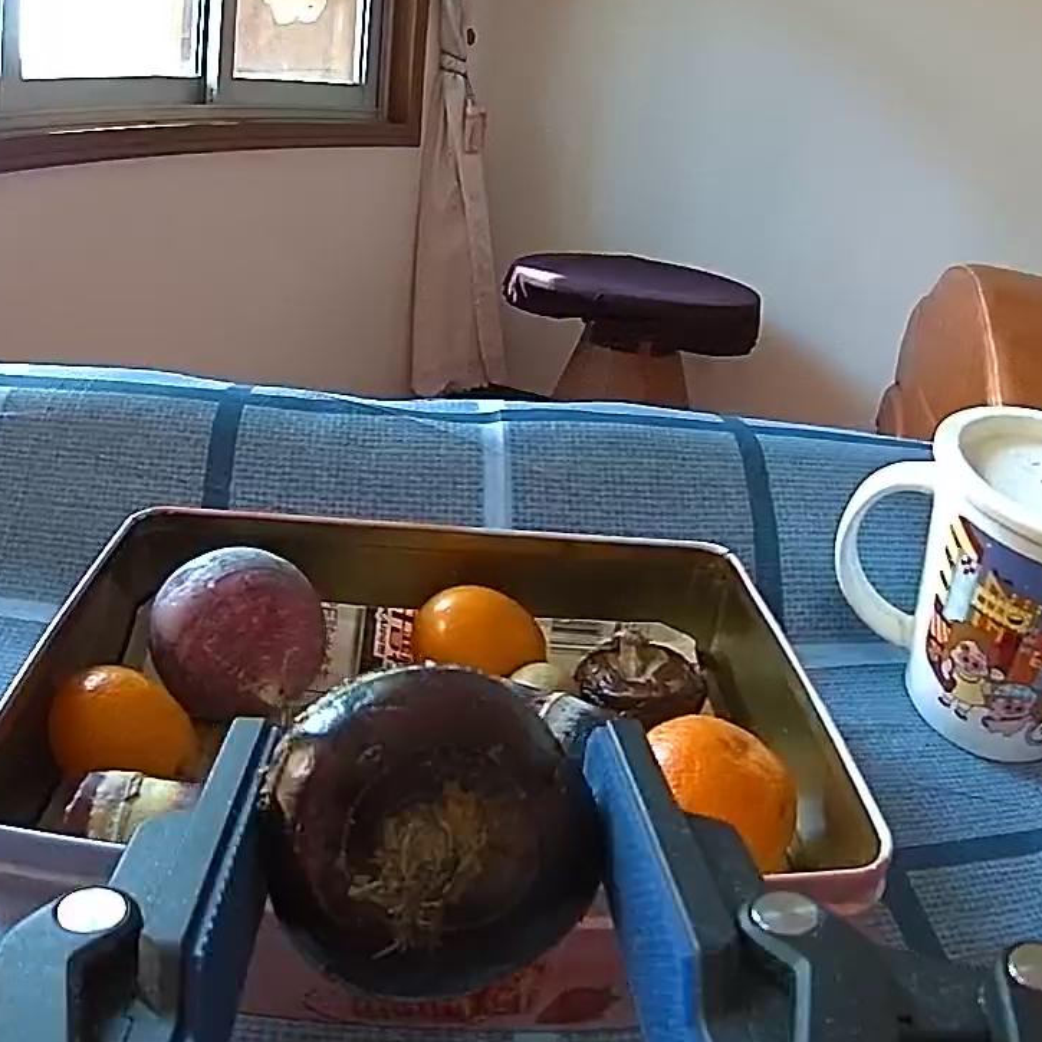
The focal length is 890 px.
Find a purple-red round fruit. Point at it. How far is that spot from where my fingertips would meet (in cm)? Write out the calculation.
Where the fingertips would meet: pixel (436, 757), depth ≈ 12.9 cm
Purple-red round fruit: pixel (232, 617), depth ≈ 23.7 cm
Ahead = object depth - fingertip depth = 23.7 - 12.9 = 10.8 cm
Right of the fingertips ≈ -5.5 cm
Down from the fingertips ≈ -0.8 cm
Distance = √(ahead² + right² + down²) = √(10.8² + (-5.5)² + (-0.8)²) = 12.1 cm
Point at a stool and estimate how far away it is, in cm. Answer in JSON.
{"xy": [647, 312], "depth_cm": 183.7}
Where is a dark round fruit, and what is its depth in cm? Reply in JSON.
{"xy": [431, 838], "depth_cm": 9.6}
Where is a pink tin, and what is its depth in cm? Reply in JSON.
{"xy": [7, 792], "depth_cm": 18.5}
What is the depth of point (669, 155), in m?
2.22
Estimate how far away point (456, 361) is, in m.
2.46
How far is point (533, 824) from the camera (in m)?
0.10
